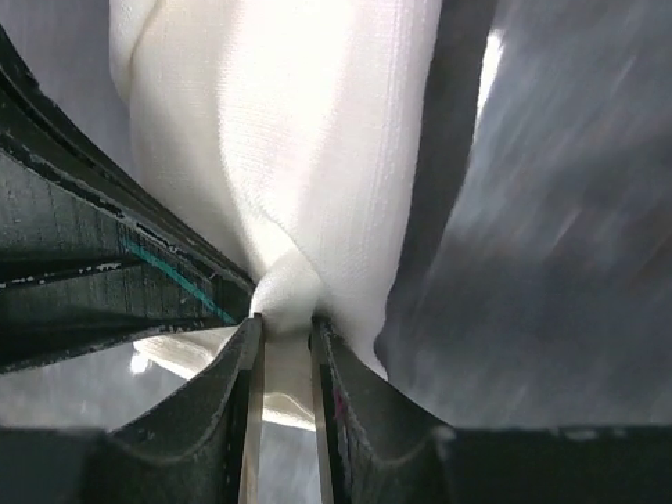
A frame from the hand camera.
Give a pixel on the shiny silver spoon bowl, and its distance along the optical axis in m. Not in view.
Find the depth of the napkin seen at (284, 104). 0.131 metres.
